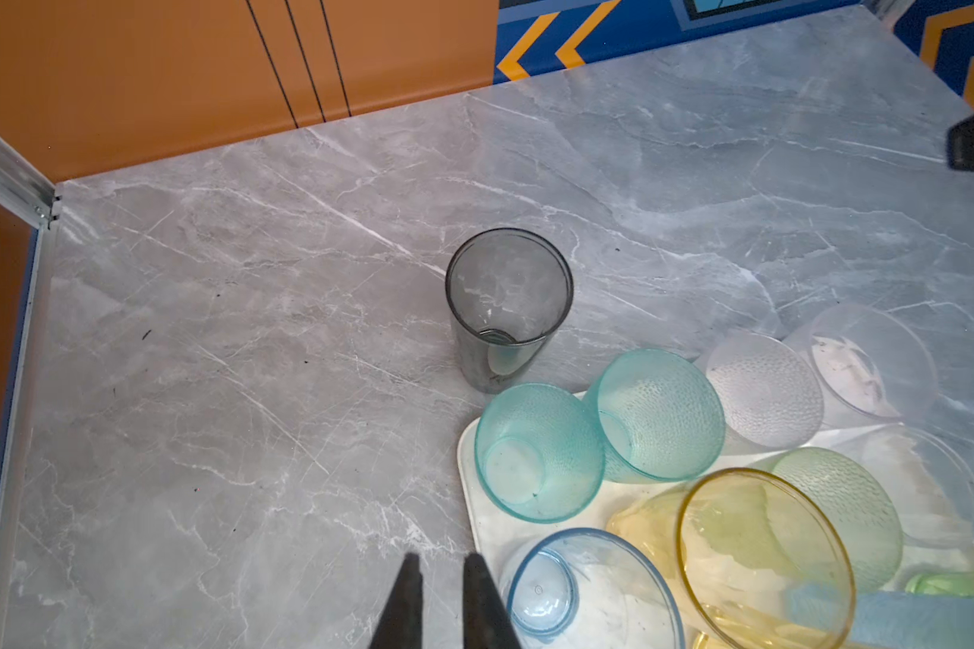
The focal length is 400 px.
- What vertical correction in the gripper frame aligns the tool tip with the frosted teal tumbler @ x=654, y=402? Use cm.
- 5.3 cm down
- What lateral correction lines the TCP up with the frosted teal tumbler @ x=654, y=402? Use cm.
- 13.5 cm right
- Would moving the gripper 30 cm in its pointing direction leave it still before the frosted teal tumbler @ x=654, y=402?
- nope
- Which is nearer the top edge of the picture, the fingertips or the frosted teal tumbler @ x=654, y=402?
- the frosted teal tumbler @ x=654, y=402
